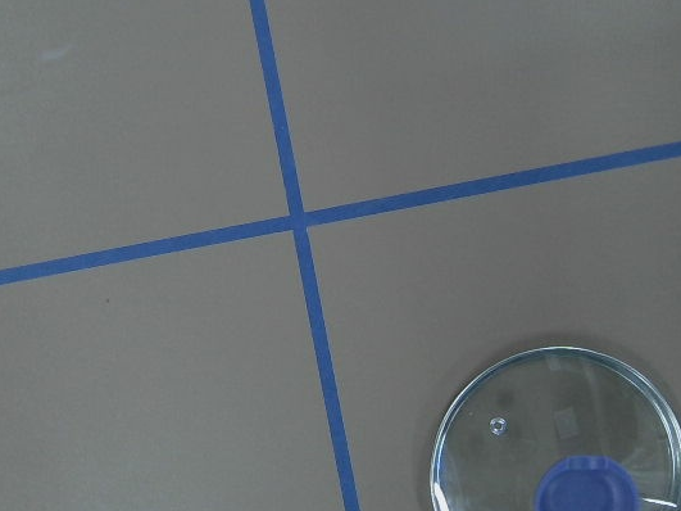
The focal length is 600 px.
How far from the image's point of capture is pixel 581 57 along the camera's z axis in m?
0.407

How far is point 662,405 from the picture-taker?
1.326ft

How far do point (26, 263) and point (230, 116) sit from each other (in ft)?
0.571

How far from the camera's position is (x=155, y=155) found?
405 mm

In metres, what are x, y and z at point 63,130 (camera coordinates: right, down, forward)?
(-0.190, -0.086, 0.404)

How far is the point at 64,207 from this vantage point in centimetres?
40.5

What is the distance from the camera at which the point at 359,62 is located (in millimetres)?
405

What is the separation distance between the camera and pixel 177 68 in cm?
40.4

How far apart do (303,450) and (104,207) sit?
0.216 meters

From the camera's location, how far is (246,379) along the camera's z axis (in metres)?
0.410

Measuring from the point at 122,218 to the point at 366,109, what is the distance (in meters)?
0.183

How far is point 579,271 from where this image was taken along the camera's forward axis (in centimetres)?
41.0

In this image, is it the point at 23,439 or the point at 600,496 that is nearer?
the point at 600,496

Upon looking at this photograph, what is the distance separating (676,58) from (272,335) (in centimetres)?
33.2

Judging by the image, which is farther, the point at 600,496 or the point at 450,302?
the point at 450,302

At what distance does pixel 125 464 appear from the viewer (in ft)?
1.344

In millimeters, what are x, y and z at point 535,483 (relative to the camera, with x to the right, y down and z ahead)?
(132, 155, 408)

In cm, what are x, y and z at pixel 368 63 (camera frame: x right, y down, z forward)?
(1.9, -13.0, 40.5)

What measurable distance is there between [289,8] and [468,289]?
0.227 metres

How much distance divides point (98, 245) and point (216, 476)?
0.180 m
